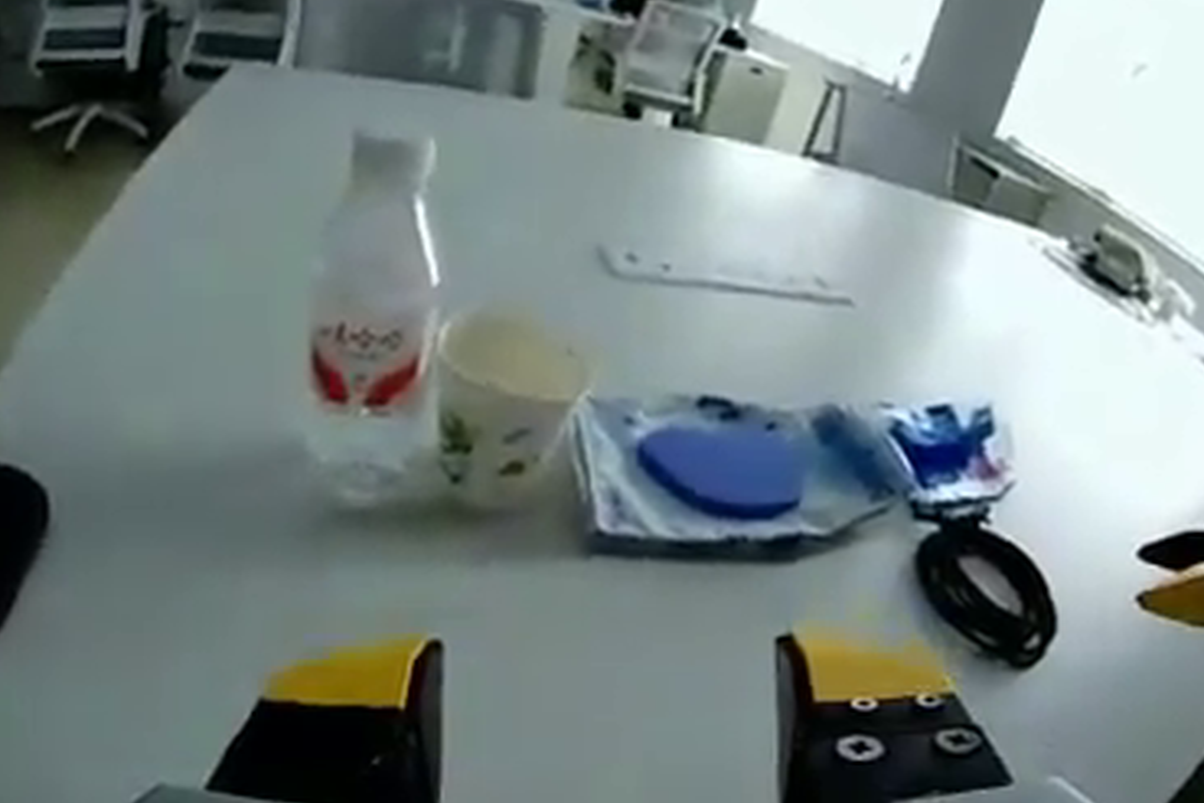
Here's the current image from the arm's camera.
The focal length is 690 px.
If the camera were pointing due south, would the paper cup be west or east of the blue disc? east
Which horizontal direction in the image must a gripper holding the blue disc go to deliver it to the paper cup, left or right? left
